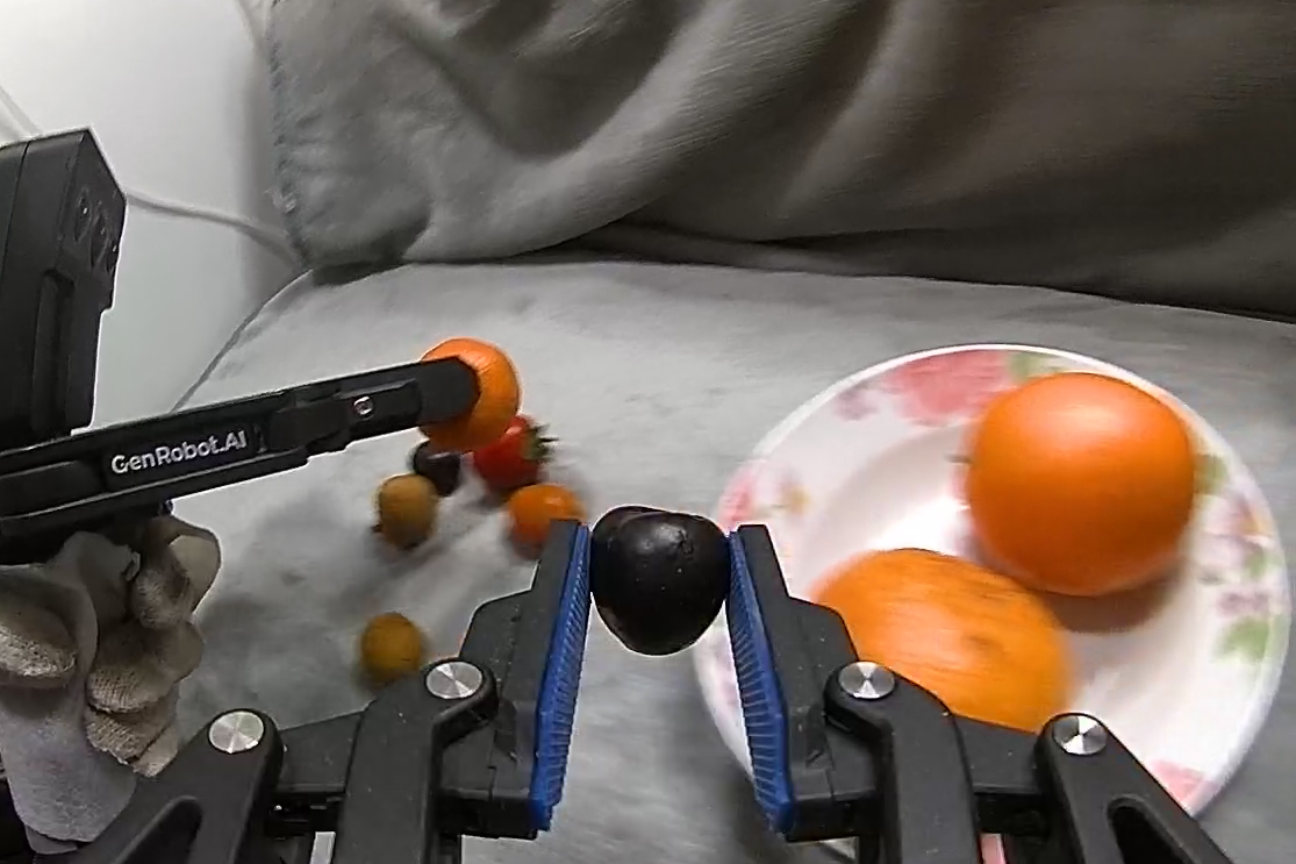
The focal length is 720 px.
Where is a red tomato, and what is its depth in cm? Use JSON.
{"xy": [523, 461], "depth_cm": 27.9}
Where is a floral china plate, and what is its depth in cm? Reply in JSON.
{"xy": [1181, 659], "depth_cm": 15.0}
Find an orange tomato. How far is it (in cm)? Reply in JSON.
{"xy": [1085, 465], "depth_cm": 16.0}
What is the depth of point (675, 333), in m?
0.34
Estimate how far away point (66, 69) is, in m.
0.31
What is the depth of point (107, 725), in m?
0.14
